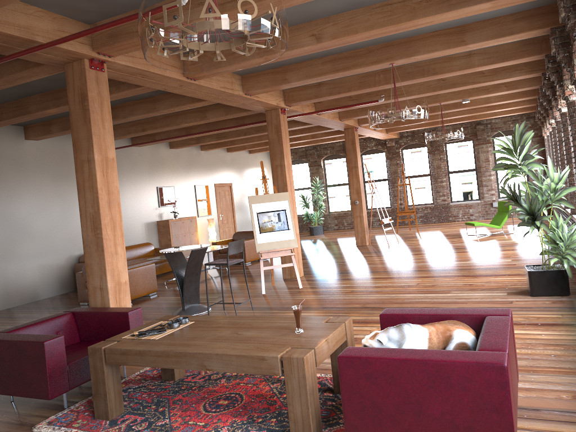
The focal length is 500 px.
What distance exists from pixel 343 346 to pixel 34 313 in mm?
6639

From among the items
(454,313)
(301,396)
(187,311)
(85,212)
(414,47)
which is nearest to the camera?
(301,396)

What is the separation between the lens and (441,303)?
607cm

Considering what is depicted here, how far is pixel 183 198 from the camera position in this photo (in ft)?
46.0

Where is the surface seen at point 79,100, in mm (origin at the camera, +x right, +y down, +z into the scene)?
(-2104, -929, 5030)

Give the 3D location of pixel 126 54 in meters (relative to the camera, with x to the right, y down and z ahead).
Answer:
(-1.74, -1.50, 5.37)

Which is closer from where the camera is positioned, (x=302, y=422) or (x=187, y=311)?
(x=302, y=422)

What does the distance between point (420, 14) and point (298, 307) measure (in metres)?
3.25

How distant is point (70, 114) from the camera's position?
5.09 m

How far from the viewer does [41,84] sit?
6.86 meters

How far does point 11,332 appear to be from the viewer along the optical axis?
14.0 ft

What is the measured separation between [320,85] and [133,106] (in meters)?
3.23

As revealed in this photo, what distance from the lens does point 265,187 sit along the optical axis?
8358mm

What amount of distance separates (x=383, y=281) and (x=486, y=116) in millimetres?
8477

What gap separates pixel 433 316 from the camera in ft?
11.1

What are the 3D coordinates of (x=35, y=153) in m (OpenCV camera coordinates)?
(-5.01, -0.78, 9.88)

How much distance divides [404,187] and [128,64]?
11.5 m

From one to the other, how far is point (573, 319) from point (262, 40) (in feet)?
13.5

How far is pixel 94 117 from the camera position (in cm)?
502

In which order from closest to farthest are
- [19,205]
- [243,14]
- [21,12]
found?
[243,14], [21,12], [19,205]

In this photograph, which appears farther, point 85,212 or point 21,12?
point 85,212

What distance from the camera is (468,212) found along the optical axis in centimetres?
1640

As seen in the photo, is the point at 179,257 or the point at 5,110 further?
the point at 5,110
